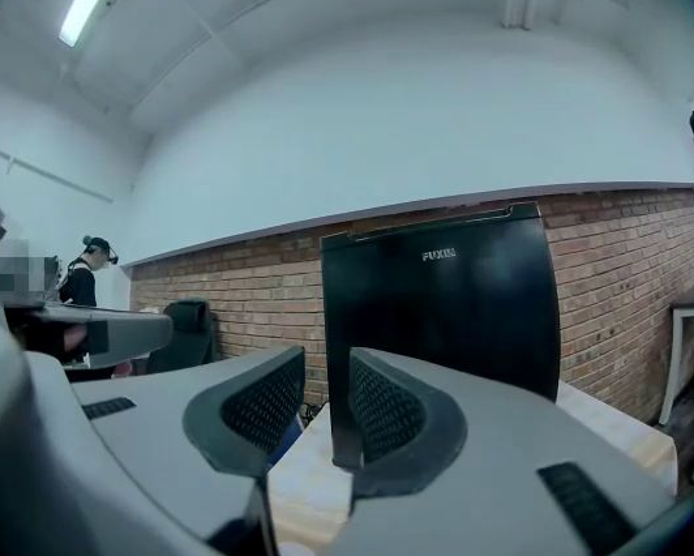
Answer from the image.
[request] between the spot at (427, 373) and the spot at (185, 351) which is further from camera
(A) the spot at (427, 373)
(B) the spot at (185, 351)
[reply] (B) the spot at (185, 351)
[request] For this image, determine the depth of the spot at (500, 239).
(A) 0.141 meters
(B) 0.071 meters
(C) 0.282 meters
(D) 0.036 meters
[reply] (C) 0.282 meters
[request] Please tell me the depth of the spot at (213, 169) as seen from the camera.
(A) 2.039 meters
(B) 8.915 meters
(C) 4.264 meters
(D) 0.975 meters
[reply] (D) 0.975 meters
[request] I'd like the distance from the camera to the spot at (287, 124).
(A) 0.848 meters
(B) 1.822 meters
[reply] (A) 0.848 meters
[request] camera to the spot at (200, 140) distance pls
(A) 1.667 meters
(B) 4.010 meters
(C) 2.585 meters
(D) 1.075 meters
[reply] (D) 1.075 meters
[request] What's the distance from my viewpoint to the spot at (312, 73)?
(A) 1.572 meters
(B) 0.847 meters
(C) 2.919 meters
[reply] (B) 0.847 meters
